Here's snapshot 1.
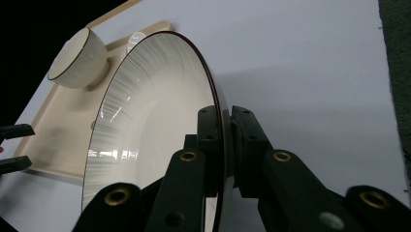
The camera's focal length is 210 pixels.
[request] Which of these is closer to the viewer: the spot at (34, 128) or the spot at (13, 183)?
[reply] The spot at (13, 183)
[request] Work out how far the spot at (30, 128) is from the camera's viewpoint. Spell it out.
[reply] Thirty-five centimetres
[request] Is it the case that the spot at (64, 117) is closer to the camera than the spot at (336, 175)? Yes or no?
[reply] No
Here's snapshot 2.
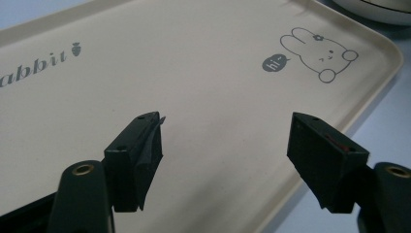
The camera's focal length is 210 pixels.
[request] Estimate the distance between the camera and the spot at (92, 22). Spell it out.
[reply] Twenty-two centimetres
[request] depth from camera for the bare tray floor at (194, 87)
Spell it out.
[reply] Eighteen centimetres
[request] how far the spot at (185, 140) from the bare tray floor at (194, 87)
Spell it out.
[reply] Five centimetres
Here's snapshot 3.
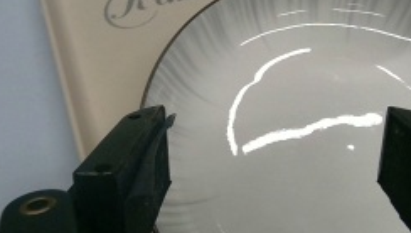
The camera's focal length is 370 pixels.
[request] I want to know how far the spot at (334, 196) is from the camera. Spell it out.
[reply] Sixteen centimetres
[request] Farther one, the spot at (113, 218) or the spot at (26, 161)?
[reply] The spot at (26, 161)
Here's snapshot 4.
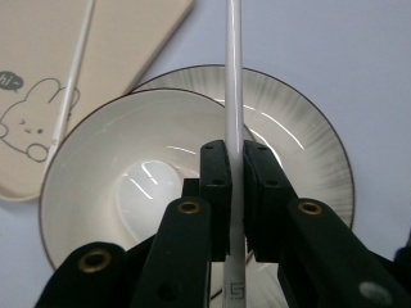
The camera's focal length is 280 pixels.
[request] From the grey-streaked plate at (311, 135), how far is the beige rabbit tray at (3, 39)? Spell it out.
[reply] Thirty-one centimetres
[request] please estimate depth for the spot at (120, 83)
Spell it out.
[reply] Twenty-five centimetres
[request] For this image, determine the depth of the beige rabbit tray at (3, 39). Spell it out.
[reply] Twenty-eight centimetres
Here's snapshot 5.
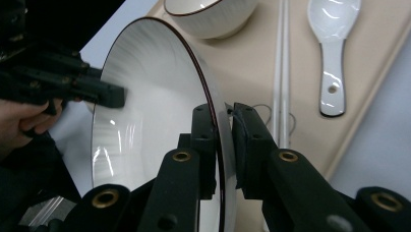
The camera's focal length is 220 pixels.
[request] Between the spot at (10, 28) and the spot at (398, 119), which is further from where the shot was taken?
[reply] The spot at (10, 28)
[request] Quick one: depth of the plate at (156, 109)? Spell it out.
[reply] Nineteen centimetres
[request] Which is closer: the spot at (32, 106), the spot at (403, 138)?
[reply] The spot at (403, 138)
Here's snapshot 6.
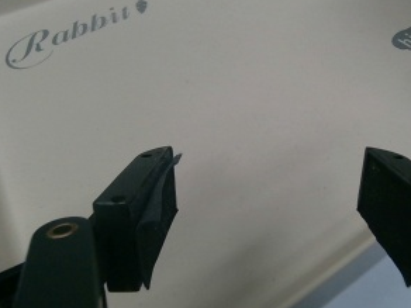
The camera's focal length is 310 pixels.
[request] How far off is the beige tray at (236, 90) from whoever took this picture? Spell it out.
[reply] Eighteen centimetres
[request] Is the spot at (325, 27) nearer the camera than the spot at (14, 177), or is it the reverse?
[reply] The spot at (14, 177)
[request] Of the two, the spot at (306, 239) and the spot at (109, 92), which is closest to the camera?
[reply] The spot at (306, 239)
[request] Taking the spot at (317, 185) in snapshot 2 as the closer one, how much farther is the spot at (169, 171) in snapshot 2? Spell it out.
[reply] Six centimetres
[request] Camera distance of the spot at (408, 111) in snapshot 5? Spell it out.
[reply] Fifteen centimetres
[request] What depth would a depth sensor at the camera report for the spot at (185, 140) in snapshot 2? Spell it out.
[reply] Sixteen centimetres
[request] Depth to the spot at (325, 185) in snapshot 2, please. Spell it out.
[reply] Eight centimetres
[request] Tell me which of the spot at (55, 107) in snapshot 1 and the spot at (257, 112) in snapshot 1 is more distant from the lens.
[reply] The spot at (55, 107) in snapshot 1
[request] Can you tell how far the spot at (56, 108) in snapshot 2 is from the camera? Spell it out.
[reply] Sixteen centimetres
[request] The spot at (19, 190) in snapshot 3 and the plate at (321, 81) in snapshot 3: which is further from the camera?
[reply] The plate at (321, 81) in snapshot 3
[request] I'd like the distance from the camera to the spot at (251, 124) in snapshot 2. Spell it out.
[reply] Seventeen centimetres
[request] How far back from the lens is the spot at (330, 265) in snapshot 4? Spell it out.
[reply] Five centimetres
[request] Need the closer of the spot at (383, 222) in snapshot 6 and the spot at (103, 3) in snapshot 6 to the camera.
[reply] The spot at (383, 222) in snapshot 6
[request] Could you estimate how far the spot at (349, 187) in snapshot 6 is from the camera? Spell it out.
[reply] Fifteen centimetres
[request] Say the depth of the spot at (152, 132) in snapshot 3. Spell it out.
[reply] Nine centimetres
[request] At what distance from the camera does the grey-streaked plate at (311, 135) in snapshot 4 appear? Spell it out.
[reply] Twenty centimetres
